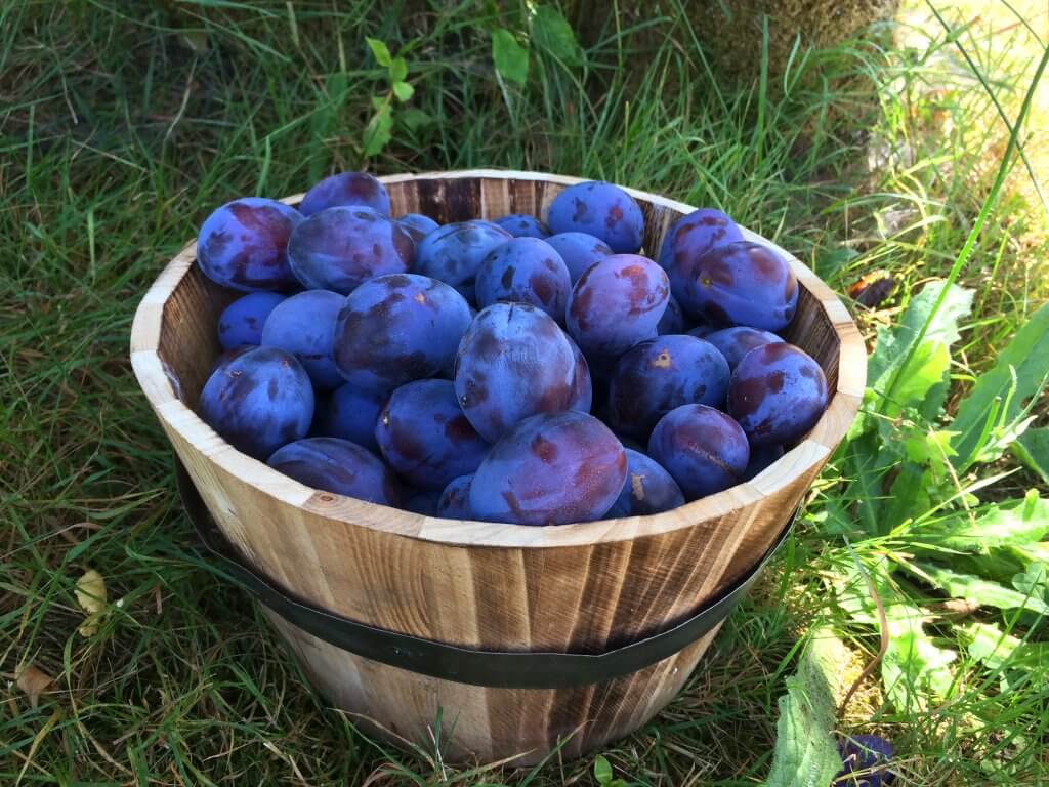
The broad green leaf located at (906, 640) sits 60.2 cm from the camera.
The blue plum located at (550, 472) sits 44.8 cm from the camera.
The metal band on bucket sits 48.7 cm from the camera.
The dried fallen leaf located at (91, 601) sits 59.7 cm from the camera.
The true length of the blue plum located at (550, 472), not its pixel size, is 5.3 cm.
The blue plum located at (550, 472) is roughly 3.7 cm across.
